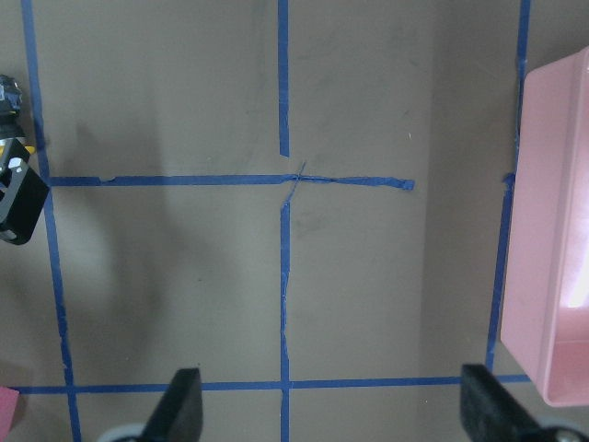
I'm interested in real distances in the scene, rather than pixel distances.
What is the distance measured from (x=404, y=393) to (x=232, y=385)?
0.200 m

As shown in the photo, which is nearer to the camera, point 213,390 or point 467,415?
point 467,415

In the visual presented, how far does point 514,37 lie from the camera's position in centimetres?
42.0

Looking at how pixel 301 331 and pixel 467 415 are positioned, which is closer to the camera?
pixel 467 415

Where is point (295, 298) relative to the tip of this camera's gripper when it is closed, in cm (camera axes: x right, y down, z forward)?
(-1.2, 2.6, 30.9)

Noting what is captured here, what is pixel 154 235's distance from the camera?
17.68 inches

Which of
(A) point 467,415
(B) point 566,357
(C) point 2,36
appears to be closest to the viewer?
(A) point 467,415

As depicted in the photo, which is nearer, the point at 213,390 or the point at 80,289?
the point at 80,289

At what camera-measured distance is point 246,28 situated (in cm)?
41.1

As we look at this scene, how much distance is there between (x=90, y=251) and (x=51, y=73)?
18.1cm

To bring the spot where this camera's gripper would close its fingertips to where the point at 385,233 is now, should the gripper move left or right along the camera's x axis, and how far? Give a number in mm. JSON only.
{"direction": "right", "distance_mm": 84}

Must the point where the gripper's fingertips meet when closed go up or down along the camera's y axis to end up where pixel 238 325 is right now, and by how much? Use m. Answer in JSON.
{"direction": "down", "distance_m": 0.056}

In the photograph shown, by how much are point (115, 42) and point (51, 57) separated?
6.3 centimetres

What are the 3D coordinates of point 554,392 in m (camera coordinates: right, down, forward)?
(0.252, 0.165, 0.413)

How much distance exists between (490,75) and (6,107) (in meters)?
0.465

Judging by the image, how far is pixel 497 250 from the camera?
18.35 inches

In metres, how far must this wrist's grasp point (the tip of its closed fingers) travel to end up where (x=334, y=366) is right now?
0.345

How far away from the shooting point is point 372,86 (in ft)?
1.396

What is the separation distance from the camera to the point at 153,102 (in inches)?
16.60

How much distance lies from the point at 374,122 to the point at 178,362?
33.7 cm

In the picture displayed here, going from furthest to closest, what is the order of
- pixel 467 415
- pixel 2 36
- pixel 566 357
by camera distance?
1. pixel 566 357
2. pixel 2 36
3. pixel 467 415

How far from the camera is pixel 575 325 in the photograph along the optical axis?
0.487 meters

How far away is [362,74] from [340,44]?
1.39 inches

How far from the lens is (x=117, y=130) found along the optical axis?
426mm

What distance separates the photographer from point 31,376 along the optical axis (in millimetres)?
477

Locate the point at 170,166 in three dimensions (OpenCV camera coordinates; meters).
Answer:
(-0.127, -0.058, 0.435)

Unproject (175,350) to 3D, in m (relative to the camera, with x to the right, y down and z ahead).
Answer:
(-0.134, 0.142, 0.477)
